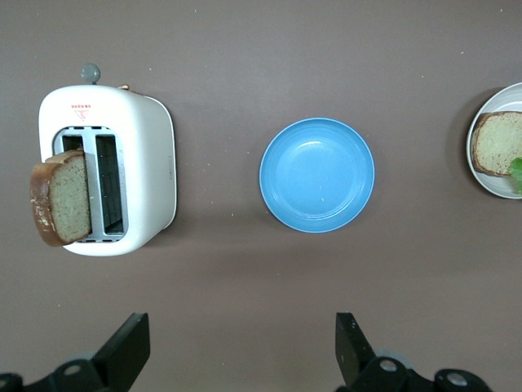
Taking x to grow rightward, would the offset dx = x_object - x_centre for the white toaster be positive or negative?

negative

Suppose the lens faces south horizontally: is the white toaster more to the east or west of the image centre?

east

